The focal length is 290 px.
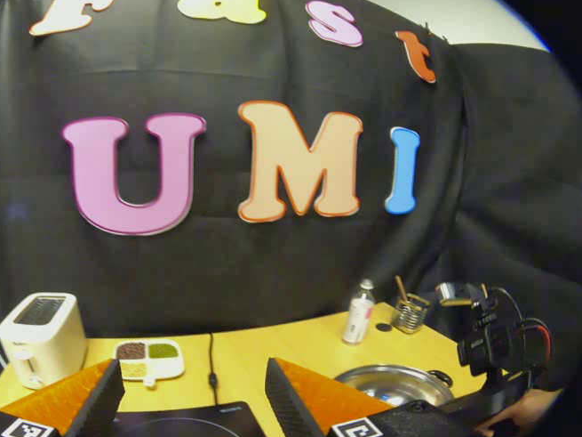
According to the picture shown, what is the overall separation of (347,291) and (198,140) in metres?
0.64

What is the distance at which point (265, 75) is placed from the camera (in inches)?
23.22

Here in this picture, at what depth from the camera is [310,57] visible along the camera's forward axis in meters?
0.64

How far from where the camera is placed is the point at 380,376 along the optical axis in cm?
44.5

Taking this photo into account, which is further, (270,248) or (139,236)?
(270,248)

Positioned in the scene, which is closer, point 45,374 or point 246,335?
point 45,374

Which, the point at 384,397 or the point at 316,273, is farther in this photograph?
the point at 316,273

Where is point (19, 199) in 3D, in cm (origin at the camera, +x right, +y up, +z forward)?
(-53.9, 5.8, 38.1)

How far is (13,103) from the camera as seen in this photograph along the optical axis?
0.34 m

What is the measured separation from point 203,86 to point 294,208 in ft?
1.23

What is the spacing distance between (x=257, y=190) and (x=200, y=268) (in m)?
0.23

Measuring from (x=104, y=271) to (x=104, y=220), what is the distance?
0.13 meters

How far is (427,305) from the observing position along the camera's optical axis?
0.74 meters

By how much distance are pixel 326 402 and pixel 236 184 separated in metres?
0.55

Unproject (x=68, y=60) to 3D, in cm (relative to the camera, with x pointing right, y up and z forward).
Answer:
(-42.9, 41.5, 38.4)

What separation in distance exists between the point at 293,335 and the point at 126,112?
71.9 cm

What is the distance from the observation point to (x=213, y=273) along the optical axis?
61.8cm

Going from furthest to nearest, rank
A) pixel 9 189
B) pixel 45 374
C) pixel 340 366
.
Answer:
1. pixel 340 366
2. pixel 9 189
3. pixel 45 374

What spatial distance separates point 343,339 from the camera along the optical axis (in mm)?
677

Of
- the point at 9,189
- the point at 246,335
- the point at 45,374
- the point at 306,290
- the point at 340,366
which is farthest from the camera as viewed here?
the point at 306,290

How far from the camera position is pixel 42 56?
1.143ft

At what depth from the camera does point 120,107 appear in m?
0.46

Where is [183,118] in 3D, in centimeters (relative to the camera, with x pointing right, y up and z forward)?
(-20.4, 23.6, 51.7)
